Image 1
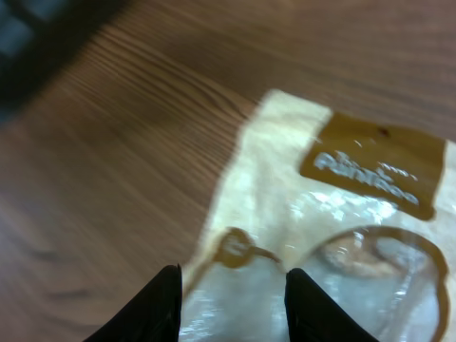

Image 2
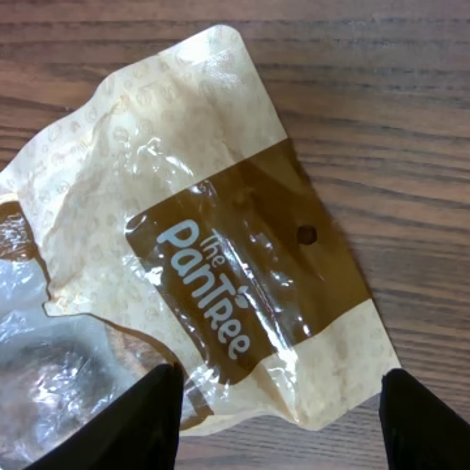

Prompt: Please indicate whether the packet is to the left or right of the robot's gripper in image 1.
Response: Right.

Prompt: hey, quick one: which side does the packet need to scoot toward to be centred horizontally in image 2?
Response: Right.

